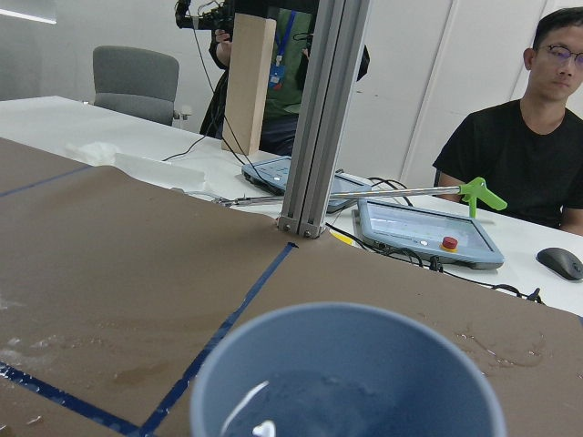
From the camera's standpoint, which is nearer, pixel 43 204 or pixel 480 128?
pixel 43 204

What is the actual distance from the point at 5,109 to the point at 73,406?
130.9 centimetres

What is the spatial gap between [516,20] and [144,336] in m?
2.372

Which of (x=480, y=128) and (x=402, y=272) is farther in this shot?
(x=480, y=128)

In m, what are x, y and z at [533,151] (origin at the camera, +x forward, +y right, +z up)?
(1.319, 0.755, 0.206)

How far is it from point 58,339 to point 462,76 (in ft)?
7.640

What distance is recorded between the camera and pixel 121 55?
2.234 m

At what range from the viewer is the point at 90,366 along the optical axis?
1.133 ft

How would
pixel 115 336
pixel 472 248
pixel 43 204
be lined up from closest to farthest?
pixel 115 336, pixel 43 204, pixel 472 248

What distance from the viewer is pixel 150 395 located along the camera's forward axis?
0.331 m

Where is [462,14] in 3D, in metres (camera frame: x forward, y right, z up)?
(2.141, 0.864, 1.035)

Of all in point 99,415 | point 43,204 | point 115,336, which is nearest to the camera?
point 99,415

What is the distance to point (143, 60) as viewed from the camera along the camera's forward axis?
2275 millimetres

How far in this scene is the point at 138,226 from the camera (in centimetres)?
57.5

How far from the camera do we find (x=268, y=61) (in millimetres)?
1255

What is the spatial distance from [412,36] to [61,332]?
2.303 metres

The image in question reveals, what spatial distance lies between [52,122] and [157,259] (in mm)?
990

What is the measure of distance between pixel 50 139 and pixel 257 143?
58.3 cm

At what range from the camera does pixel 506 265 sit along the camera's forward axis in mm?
912

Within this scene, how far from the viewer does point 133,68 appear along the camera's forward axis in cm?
227.3

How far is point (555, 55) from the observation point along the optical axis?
121.8cm

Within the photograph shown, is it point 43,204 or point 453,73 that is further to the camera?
point 453,73

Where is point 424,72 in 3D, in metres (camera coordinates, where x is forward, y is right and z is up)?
(2.274, 0.709, 0.782)
